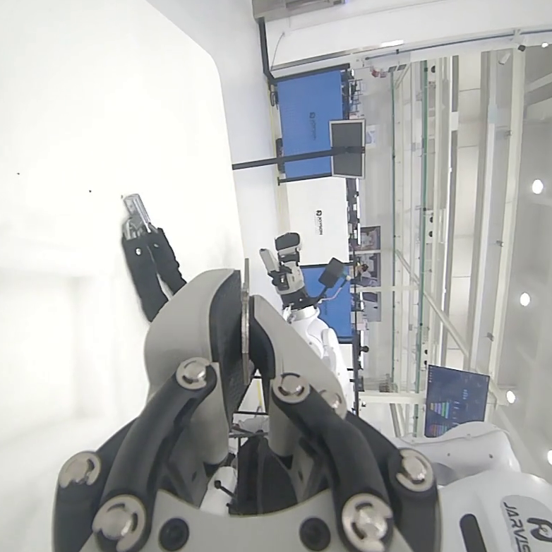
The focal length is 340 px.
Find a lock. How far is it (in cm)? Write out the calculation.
Pixel: (145, 262)
Edges: (126, 263), (172, 247)
Size in the image = √((172 − 126)² + (263 − 247)²) = 49 px
Real size ≈ 6.1 cm
Depth = focal length × real size ÷ size in the image = 340 × 6.1 ÷ 49 = 42.3 cm
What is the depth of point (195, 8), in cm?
241.7
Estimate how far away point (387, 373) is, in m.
5.393
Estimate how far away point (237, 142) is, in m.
2.994
